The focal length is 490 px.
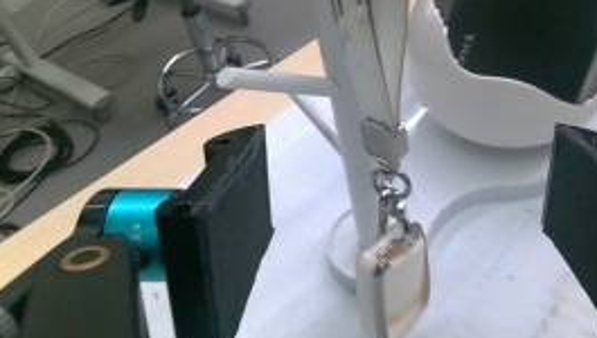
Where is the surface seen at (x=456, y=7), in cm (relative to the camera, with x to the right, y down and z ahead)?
(9.0, -9.2, 26.7)

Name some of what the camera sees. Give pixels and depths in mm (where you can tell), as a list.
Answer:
- hanging strap [366,30]: 162 mm
- glossy white bowl [496,98]: 253 mm
- shiny metal clasp [390,188]

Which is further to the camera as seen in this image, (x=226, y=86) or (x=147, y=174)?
(x=147, y=174)

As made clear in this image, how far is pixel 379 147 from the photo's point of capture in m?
0.191

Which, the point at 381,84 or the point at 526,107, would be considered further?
the point at 526,107

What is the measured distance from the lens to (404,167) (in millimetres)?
316

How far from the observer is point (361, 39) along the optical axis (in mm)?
166

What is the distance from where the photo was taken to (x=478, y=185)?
294 mm

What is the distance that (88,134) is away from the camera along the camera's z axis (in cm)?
146.7

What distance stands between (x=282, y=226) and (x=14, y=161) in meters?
1.355

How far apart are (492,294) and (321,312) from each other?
96 millimetres

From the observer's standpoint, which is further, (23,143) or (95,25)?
(95,25)

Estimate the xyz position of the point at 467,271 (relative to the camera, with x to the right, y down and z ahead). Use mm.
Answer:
(98, 59, 273)

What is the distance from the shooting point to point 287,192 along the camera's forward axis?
34.0 centimetres

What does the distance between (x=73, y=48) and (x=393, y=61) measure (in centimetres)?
186.3

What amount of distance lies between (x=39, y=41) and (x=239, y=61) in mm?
866

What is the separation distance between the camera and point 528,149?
12.00 inches

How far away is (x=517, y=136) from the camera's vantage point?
27.2 cm
